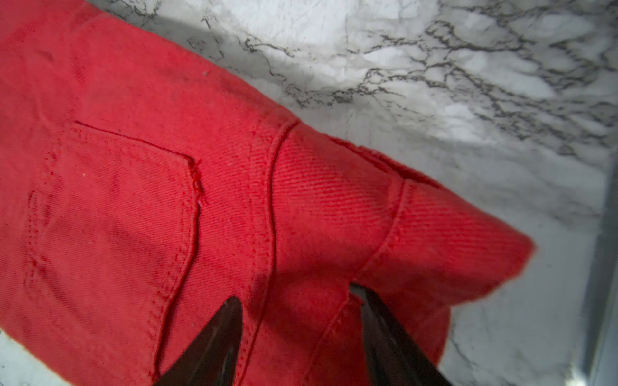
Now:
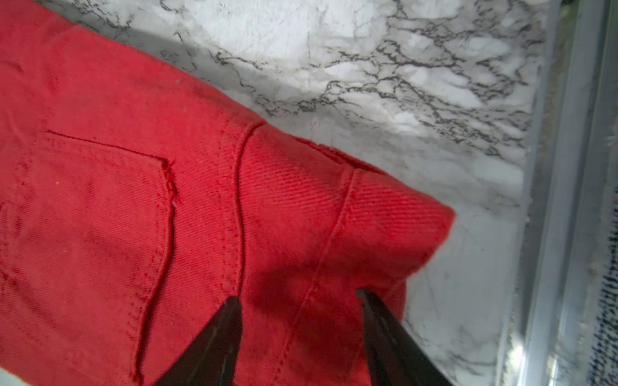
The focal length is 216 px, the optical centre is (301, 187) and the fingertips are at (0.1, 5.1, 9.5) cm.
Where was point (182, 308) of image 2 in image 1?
[204, 310]
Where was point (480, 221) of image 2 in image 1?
[547, 232]
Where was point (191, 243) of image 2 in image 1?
[217, 244]
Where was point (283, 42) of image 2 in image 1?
[318, 26]
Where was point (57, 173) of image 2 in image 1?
[84, 165]
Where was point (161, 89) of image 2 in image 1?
[187, 82]
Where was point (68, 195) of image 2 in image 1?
[94, 187]
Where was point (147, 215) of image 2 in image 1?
[172, 212]
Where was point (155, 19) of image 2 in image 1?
[183, 5]
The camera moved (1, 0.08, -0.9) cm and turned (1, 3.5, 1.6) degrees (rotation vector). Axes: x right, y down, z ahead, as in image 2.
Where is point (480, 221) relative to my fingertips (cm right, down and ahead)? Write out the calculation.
In image 1: (547, 232)
Lens distortion: small
Corrected for the turn = (547, 232) rotated by (-1, -3.5, -1.6) degrees = (520, 227)
Parallax in x = 520 − 480 = 40 px
Pixels from centre = 520 − 301 = 219 px
Depth = (focal length × move right − pixels from centre × move ahead) ÷ parallax = (216 × 1 − 219 × (-0.9)) ÷ 40 = (216 − (-197.1)) ÷ 40 = 413.1 ÷ 40 = 10.3 cm
Right of the camera = (x − centre x) × depth ÷ focal length = (480 − 301) × 10.3 ÷ 216 = 8.5 cm
Down from the camera = (y − centre y) × depth ÷ focal length = (221 − 187) × 10.3 ÷ 216 = 1.6 cm
Offset = (right, down, depth) − fingertips = (8.5, 1.6, 10.3) − (0.1, 5.1, 9.5) = (8.4, -3.5, 0.8) cm
Between the fingers? no
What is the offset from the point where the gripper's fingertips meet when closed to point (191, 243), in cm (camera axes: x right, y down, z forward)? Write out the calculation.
In image 1: (217, 244)
Lens distortion: small
Corrected for the turn = (217, 244) rotated by (-1, -3.5, -1.6) degrees = (203, 252)
Parallax in x = 203 − 191 = 12 px
Pixels from centre = 203 − 301 = -98 px
Depth = (focal length × move right − pixels from centre × move ahead) ÷ parallax = (216 × 1 − (-98) × (-0.9)) ÷ 12 = (216 − 88.2) ÷ 12 = 127.8 ÷ 12 = 10.7 cm
Right of the camera ≈ -5.4 cm
Down from the camera ≈ 2.6 cm
Offset = (right, down, depth) − fingertips = (-5.4, 2.6, 10.7) − (0.1, 5.1, 9.5) = (-5.5, -2.5, 1.2) cm
Between the fingers? no
